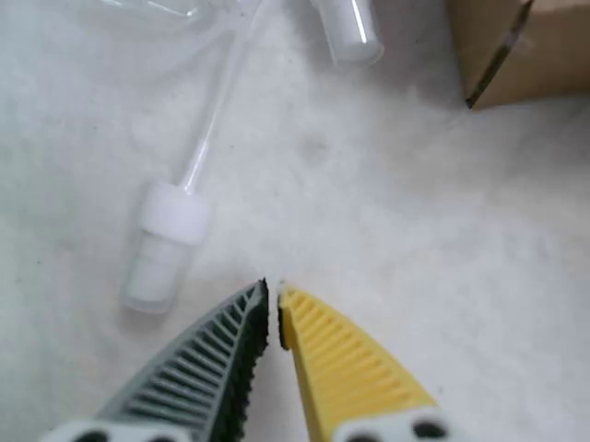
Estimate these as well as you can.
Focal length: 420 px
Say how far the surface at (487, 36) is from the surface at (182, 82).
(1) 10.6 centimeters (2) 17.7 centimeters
1
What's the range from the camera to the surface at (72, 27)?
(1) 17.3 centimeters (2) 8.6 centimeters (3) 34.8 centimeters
1
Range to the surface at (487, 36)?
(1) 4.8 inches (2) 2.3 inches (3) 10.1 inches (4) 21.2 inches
1
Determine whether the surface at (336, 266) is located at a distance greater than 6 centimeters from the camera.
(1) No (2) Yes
2
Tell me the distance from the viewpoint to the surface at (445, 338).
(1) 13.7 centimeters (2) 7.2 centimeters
1
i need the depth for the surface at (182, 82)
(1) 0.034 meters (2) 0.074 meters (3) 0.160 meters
3
